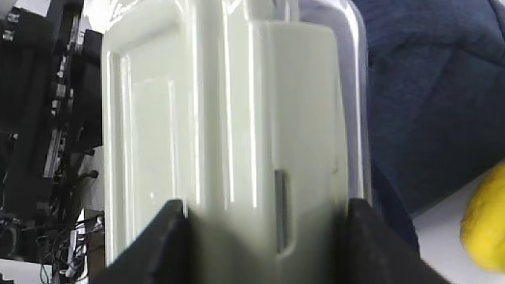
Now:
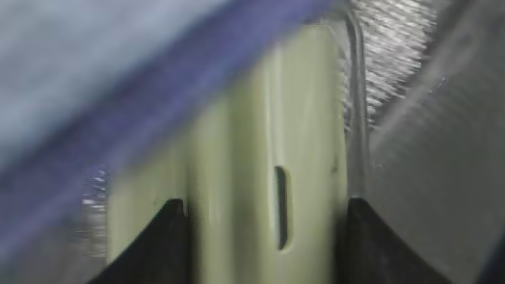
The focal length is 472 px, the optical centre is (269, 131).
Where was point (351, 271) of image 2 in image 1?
on the gripper
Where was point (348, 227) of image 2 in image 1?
on the gripper
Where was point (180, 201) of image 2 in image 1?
on the gripper
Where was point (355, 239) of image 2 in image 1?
on the gripper
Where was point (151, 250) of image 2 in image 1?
on the gripper
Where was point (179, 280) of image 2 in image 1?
on the gripper
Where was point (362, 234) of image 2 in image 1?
on the gripper
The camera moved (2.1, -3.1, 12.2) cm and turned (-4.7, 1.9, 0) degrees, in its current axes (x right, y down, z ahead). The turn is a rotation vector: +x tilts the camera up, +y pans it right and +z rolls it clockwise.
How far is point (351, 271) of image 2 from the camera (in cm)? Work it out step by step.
Same point in image 1: it moves with the camera, so can't triangulate
Depth ≈ 10.1 cm
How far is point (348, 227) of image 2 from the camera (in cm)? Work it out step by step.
Same point in image 1: it moves with the camera, so can't triangulate
Depth ≈ 10.5 cm
